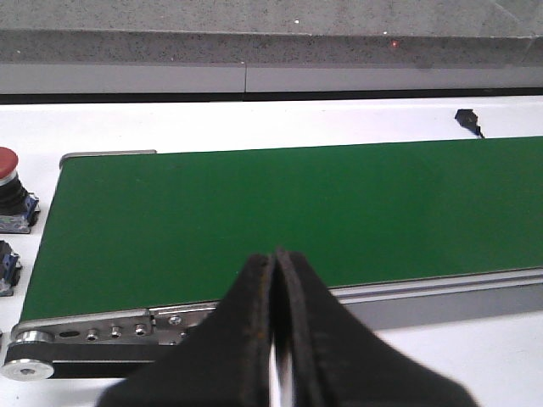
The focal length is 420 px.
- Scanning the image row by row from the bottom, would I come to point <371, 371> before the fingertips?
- Yes.
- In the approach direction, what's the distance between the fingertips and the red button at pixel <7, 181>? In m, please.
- The red button at pixel <7, 181> is 0.230 m ahead.
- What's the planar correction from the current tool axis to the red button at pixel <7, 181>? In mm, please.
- In the tool frame, pointing the fingers straight at the red button at pixel <7, 181> calls for a shift of 213 mm left and 46 mm down.
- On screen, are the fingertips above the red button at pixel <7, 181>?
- No.
